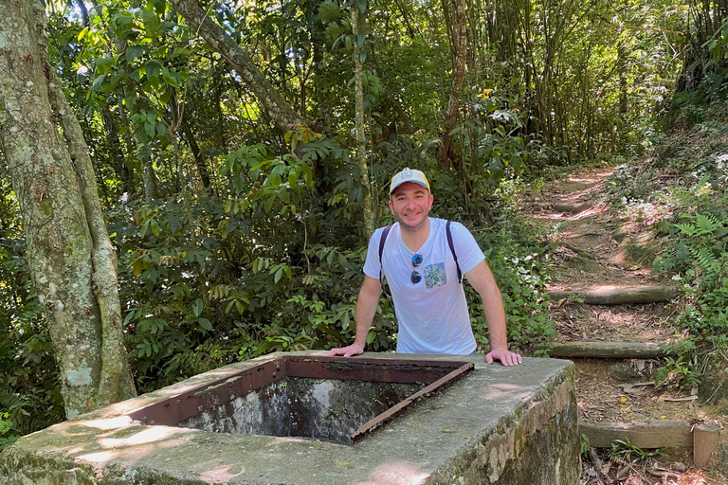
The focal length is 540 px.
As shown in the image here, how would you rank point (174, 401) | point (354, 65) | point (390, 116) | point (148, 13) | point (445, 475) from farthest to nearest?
1. point (390, 116)
2. point (354, 65)
3. point (148, 13)
4. point (174, 401)
5. point (445, 475)

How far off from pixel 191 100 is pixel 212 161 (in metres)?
0.69

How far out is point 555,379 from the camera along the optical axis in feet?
7.78

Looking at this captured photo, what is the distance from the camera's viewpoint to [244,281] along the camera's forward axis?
5059 mm

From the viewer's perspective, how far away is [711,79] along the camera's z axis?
8.38 meters

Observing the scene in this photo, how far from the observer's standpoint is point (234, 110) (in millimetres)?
6203

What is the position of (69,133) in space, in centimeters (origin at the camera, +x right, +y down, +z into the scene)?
(-181, -67, 332)

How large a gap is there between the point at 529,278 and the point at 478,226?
1239 millimetres

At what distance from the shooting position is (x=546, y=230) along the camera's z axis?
701 cm

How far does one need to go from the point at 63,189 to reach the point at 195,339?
2526mm

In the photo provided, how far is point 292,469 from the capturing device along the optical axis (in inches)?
62.2

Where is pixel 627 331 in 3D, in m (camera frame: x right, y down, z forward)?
(2.38, 0.80, 4.88)

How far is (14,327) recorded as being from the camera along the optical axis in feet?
16.9

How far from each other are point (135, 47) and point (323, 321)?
8.39 feet

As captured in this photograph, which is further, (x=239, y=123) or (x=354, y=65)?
(x=239, y=123)

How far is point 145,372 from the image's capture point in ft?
16.5

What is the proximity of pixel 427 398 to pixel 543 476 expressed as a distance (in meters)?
0.57

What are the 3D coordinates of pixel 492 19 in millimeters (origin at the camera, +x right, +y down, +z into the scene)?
(2522, -4382, 10578)

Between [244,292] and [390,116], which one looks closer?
[244,292]

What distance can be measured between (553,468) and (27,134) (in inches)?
125

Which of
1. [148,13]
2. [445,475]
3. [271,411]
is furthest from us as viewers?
[148,13]

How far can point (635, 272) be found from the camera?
5867mm

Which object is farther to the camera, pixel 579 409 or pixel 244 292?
pixel 244 292
